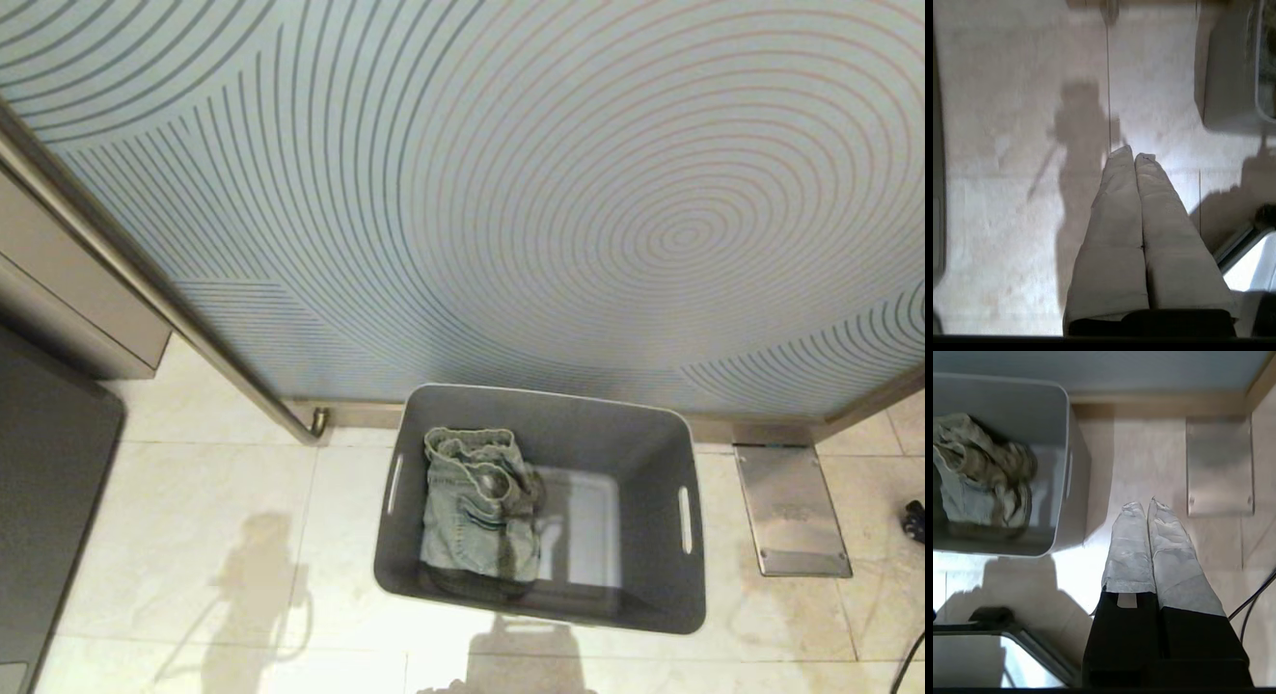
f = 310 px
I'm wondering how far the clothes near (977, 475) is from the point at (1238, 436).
590 mm
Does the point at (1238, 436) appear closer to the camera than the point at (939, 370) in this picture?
no
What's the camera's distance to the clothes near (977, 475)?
618 mm
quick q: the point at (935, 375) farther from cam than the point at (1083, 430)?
no
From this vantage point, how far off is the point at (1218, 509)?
710 mm
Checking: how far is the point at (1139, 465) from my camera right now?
743 mm
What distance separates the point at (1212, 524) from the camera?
711 mm
